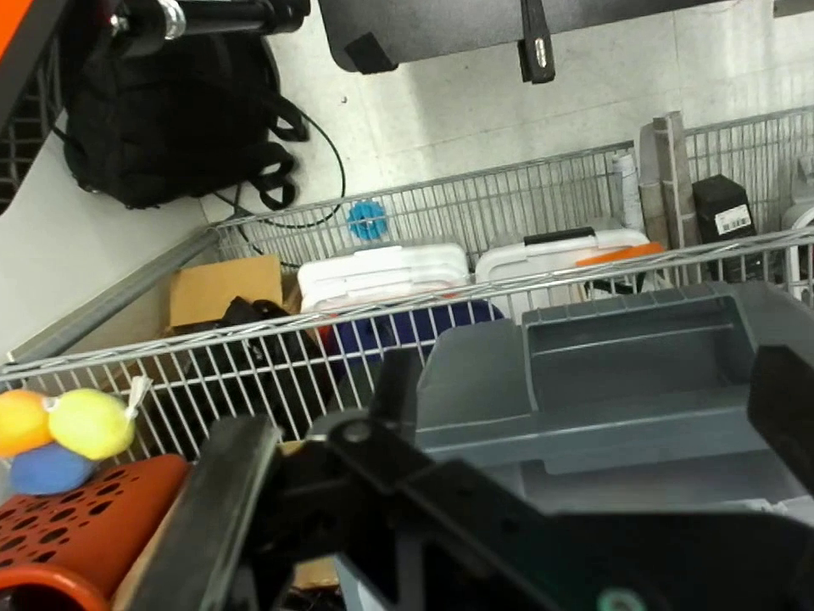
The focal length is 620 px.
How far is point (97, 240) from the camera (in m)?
0.975
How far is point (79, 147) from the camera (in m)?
0.942
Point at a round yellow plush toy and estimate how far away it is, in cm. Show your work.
Position in the image: (90, 423)
Opposite edges: (52, 405), (131, 440)
Apparent size = √((131 - 52)² + (440 - 405)²) = 86 px
Actual size ≈ 8.7 cm
Depth = focal length × actual size / apparent size = 620 × 8.7 / 86 = 62.7 cm
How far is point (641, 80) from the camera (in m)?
1.151
